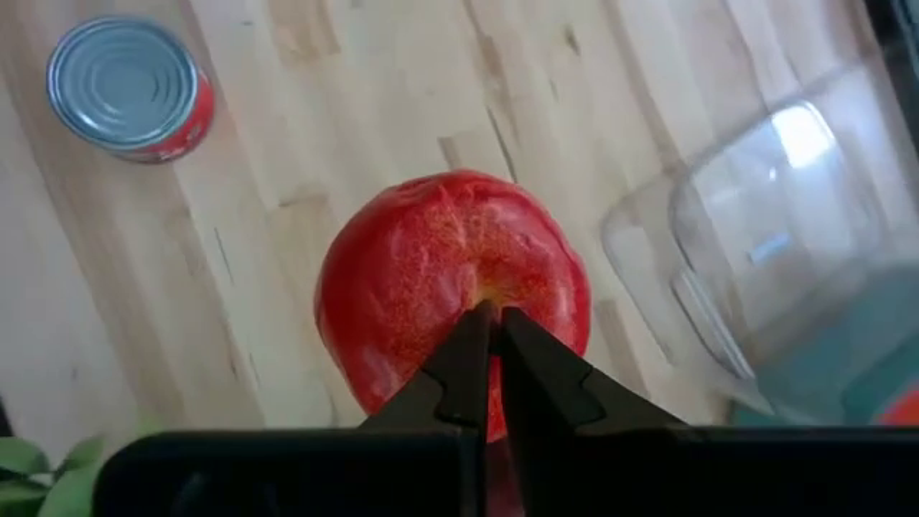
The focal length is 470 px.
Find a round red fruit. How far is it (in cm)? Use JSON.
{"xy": [431, 282], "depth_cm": 11.4}
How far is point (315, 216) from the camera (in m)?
0.33
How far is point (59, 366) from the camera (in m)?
0.30
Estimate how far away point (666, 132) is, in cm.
37.4
